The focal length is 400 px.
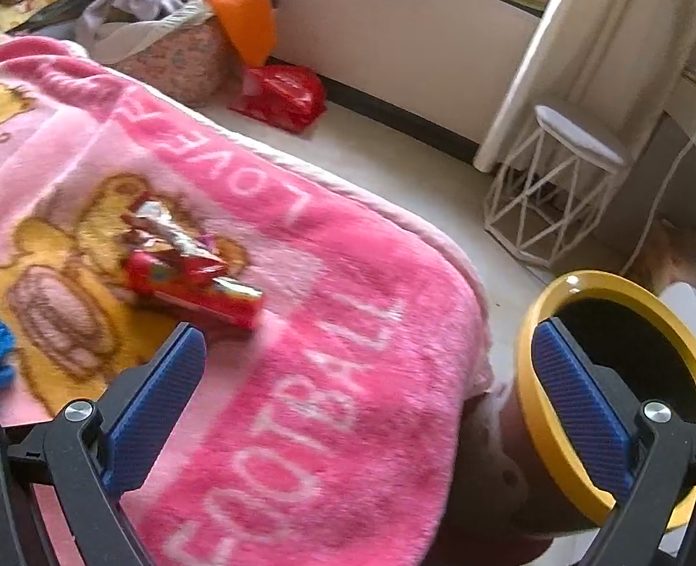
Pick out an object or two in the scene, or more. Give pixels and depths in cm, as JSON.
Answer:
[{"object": "pink blanket", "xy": [336, 391], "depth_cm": 24.9}, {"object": "red snack wrapper", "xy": [193, 287], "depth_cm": 24.0}]

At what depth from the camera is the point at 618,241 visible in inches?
51.46

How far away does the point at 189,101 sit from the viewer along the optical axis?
50.10 inches

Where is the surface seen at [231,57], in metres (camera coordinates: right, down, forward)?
(-0.455, -0.834, 1.299)

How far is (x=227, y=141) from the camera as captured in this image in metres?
0.382

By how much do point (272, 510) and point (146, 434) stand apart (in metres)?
0.141

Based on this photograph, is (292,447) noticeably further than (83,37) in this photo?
No

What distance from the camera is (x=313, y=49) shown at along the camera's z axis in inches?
56.04

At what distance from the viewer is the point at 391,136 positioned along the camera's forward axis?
1484 millimetres

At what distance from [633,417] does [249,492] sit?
0.618ft

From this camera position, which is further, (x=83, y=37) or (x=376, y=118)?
(x=376, y=118)

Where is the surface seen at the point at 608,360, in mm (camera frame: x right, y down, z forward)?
(302, 103, 395)

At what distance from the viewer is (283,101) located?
130.9 cm

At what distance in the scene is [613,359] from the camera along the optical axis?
0.391 meters

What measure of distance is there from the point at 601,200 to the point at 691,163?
1.529 ft

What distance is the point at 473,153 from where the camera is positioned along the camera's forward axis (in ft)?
4.737

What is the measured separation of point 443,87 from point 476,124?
0.188m

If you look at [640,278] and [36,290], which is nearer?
[36,290]
